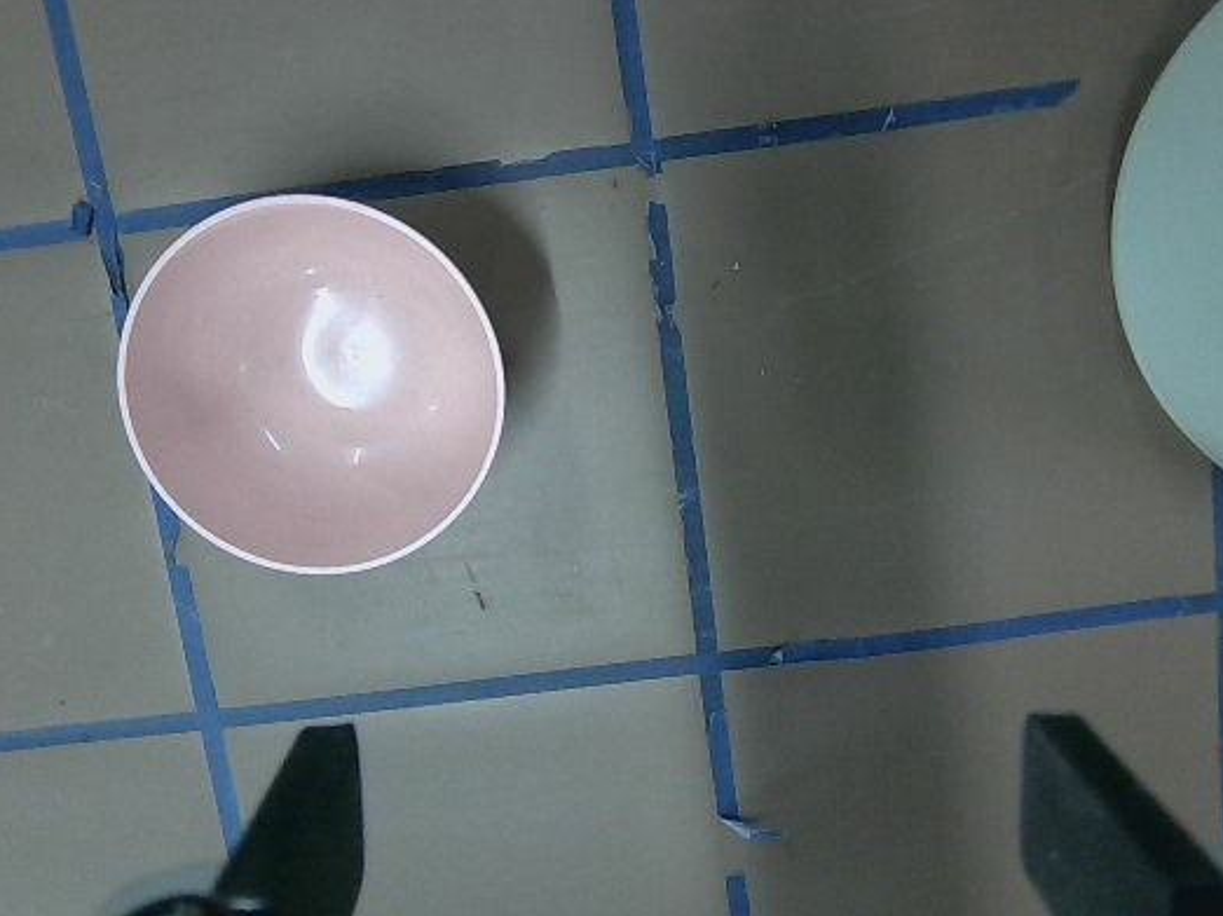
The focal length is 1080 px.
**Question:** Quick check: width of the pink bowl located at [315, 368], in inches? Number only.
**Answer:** 6

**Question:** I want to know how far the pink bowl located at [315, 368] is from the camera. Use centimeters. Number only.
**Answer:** 48

